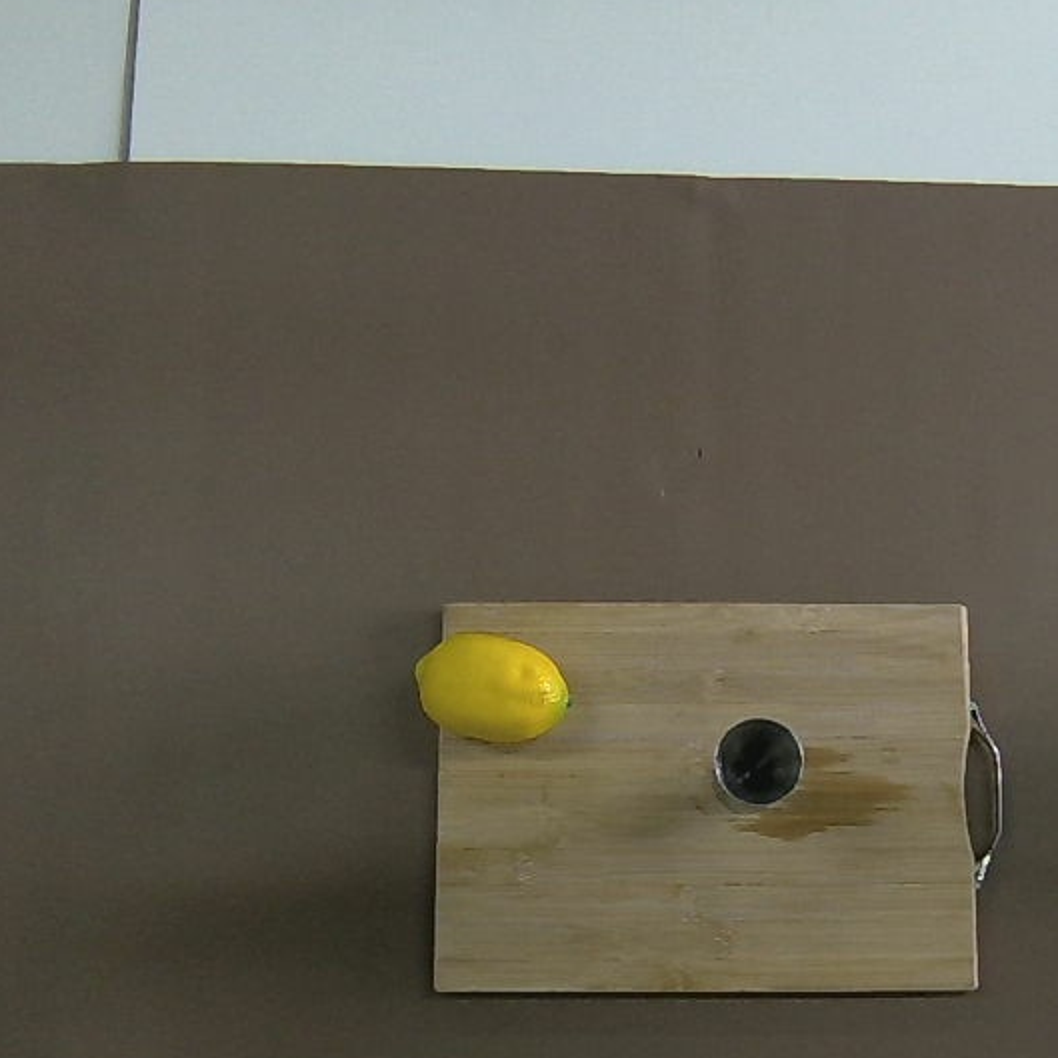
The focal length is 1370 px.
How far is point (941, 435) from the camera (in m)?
0.910
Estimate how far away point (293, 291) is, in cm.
92.4
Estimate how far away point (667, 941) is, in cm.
84.4
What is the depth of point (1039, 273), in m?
0.928
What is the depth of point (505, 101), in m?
0.941
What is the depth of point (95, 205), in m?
0.925
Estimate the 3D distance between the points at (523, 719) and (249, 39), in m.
0.526
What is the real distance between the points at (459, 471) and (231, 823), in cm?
26.8
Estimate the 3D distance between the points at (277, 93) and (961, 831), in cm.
67.9
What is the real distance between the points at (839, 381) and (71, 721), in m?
0.544
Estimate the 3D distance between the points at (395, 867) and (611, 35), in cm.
58.8
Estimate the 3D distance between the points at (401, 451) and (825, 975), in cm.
43.6
